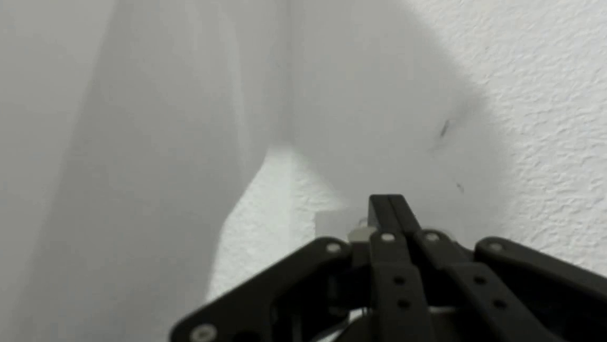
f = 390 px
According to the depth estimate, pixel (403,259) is 112 mm from the camera.
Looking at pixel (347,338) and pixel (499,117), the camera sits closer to pixel (347,338).
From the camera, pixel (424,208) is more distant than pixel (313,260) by 80 mm.
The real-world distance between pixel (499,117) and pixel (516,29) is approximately 59 mm.
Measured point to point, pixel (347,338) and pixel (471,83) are 177 mm apart.
